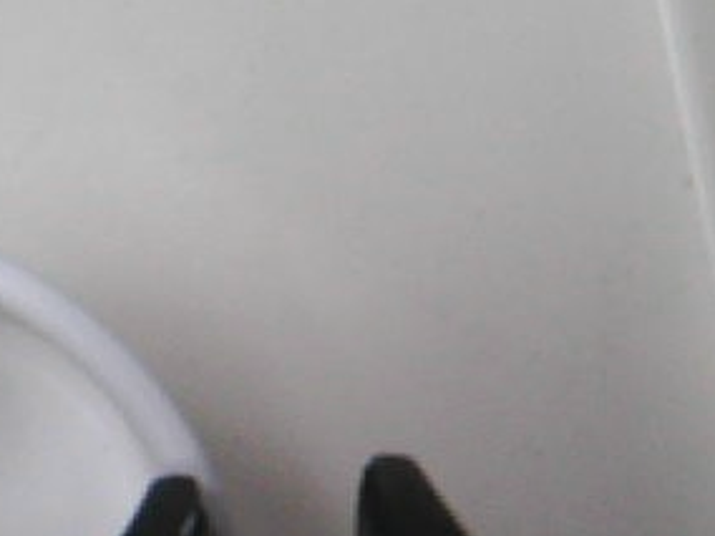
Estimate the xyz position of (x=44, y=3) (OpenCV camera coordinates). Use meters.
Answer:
(-0.054, -0.046, 0.210)

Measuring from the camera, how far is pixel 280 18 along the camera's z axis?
0.714 ft

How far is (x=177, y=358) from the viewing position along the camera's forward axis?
0.211 m

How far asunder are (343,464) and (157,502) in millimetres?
112

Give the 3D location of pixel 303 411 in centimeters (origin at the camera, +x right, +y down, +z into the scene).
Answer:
(-0.9, 2.5, 21.5)

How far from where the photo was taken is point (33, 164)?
208mm

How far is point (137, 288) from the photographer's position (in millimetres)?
210

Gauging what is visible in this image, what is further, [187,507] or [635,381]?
[635,381]

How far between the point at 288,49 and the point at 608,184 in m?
0.063

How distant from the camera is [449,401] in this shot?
21.9 cm

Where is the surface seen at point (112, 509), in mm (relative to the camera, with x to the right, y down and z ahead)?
(-39, 38, 196)

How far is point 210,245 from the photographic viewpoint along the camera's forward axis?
0.213 m

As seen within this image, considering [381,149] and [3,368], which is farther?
[381,149]

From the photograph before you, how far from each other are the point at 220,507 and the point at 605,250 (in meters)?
0.118

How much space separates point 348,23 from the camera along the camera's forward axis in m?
0.220

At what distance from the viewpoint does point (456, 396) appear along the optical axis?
8.65 inches

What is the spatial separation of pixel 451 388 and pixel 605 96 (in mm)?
60

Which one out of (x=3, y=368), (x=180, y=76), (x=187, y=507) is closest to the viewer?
(x=187, y=507)

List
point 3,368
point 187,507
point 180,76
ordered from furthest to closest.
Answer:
point 180,76 → point 3,368 → point 187,507

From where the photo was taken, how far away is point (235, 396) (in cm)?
21.2

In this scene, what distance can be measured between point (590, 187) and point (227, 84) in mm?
68

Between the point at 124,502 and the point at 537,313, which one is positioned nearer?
the point at 124,502

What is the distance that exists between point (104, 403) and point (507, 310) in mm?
74
